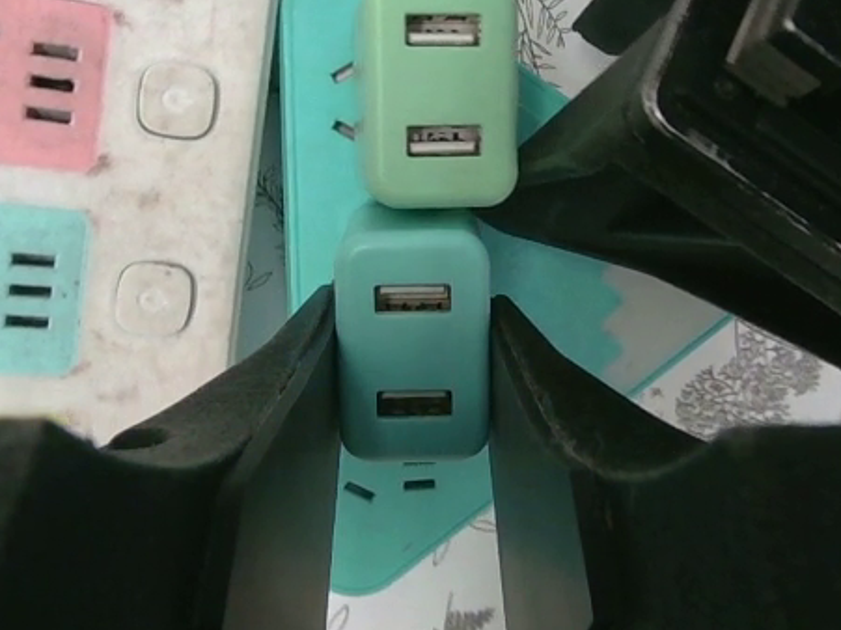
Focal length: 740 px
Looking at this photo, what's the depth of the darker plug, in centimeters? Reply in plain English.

Approximately 11.9 cm.

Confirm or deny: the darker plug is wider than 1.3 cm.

yes

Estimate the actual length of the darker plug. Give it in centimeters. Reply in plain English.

Best guess, 4.1 cm.

